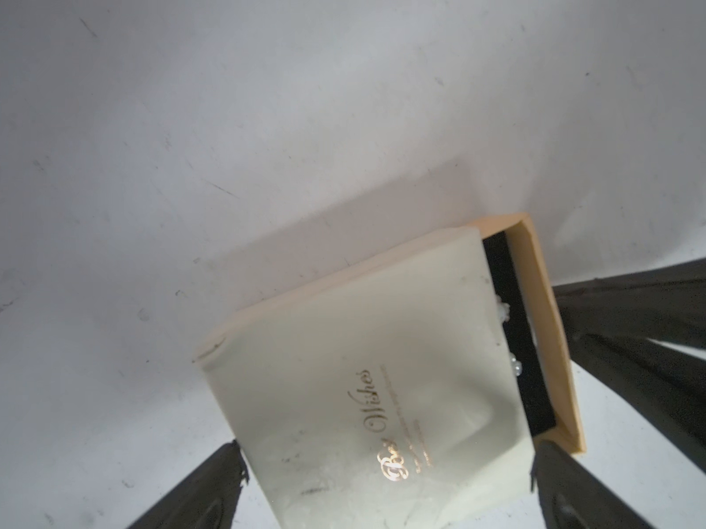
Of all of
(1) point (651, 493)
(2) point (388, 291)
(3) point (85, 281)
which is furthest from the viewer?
(1) point (651, 493)

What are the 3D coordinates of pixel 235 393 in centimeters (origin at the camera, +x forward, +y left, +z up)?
(9.5, 3.8, -3.9)

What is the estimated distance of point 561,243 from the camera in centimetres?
13.0

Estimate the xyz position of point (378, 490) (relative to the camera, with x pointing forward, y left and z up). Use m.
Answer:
(0.103, -0.009, -0.075)

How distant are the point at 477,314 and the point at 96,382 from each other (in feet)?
0.490

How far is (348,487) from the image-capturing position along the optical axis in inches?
4.02

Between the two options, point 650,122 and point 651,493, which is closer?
point 650,122

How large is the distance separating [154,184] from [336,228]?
0.227 feet

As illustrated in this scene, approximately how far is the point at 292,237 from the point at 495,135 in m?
0.091

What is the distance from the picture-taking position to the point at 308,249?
0.120m

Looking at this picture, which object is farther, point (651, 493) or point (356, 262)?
point (651, 493)

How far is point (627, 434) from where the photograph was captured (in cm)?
15.0

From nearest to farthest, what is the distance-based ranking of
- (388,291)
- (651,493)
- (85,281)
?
(388,291) → (85,281) → (651,493)

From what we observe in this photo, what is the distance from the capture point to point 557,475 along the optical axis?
0.077 metres

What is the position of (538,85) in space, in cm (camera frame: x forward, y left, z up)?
(12.0, -7.4, 6.8)

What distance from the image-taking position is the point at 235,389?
9.5 centimetres

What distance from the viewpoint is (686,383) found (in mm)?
88

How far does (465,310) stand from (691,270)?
0.061 meters

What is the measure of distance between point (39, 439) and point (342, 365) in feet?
0.433

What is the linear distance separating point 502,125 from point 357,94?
0.196ft

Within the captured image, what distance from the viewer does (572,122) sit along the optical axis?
0.123 metres

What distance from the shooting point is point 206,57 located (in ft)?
0.352
